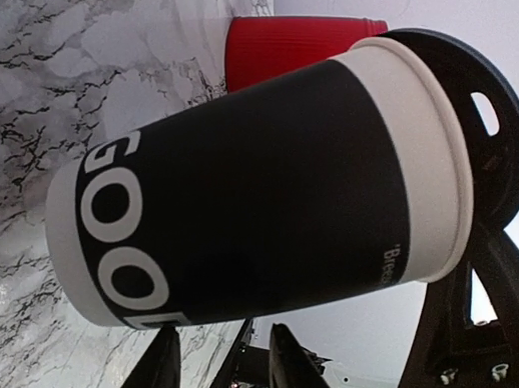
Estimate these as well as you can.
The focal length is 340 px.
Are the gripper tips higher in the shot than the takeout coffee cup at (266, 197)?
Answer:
No.
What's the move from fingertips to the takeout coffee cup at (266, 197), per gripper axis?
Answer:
0.9 cm to the right; 5.0 cm up; 0.1 cm forward.
